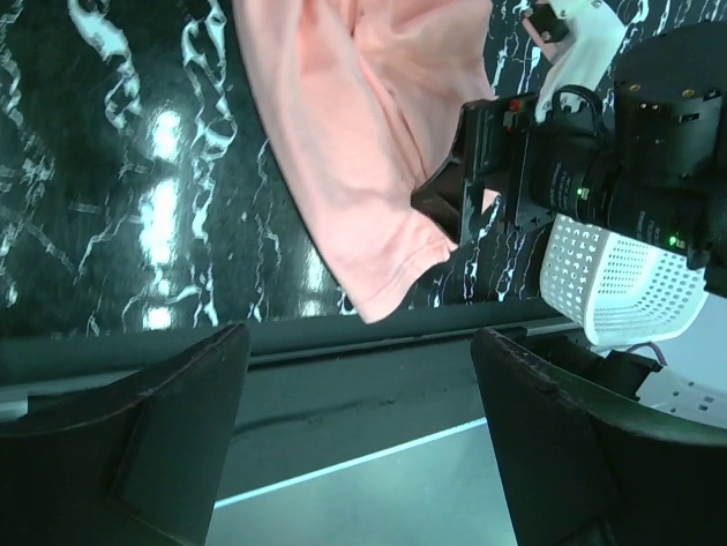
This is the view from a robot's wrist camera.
* **the surface at (557, 339) ↔ the surface at (124, 466) distance:** 61.1 centimeters
* **est. distance the surface at (426, 434) to the surface at (186, 95):** 42.2 centimeters
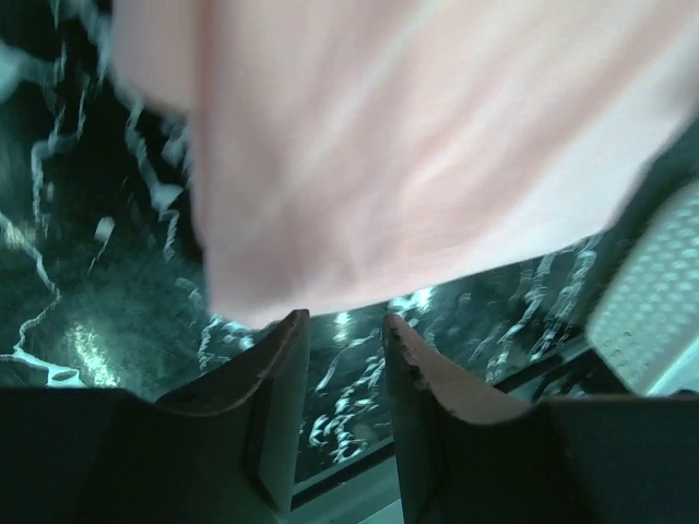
* **the surface at (311, 260) ↔ the surface at (95, 70) distance:** 8.1 centimeters
* **est. distance the surface at (97, 379) to the surface at (381, 135):** 14.2 centimeters
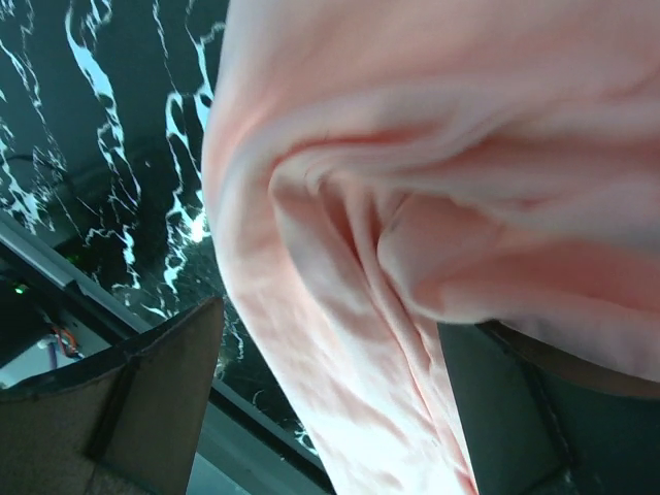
* **the surface at (553, 191) ↔ the surface at (625, 170) distance:** 1.6 centimeters
* **est. distance the surface at (413, 385) to the surface at (396, 410):** 1.7 centimeters
